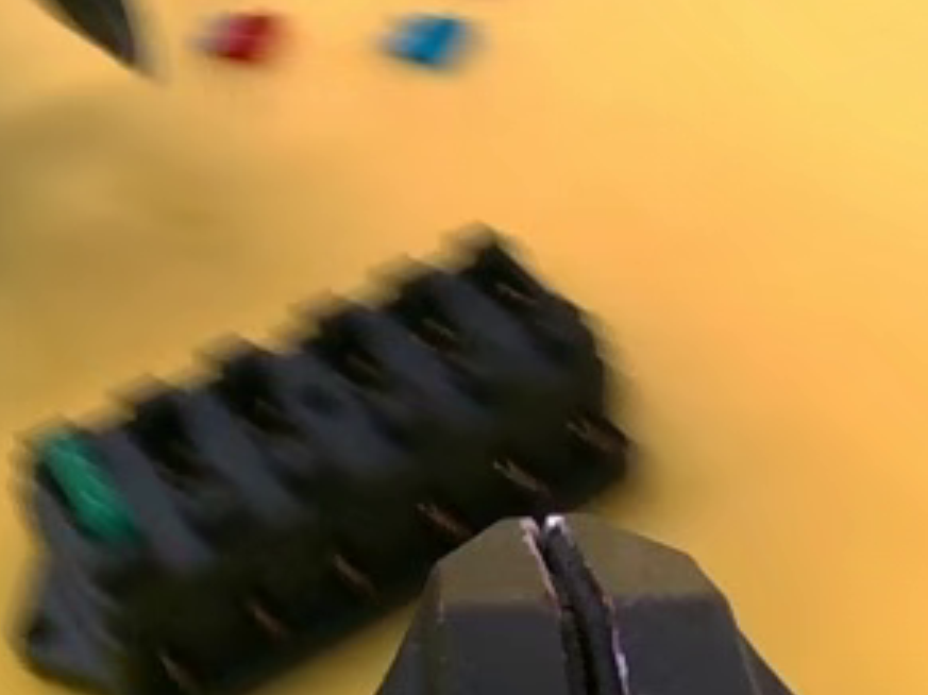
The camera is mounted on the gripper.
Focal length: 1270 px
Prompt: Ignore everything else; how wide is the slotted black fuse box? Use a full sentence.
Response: Width-wise, the slotted black fuse box comes in at 47 millimetres.

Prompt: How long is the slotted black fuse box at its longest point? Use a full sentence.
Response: Taking its longest dimension, the slotted black fuse box measures about 100 millimetres.

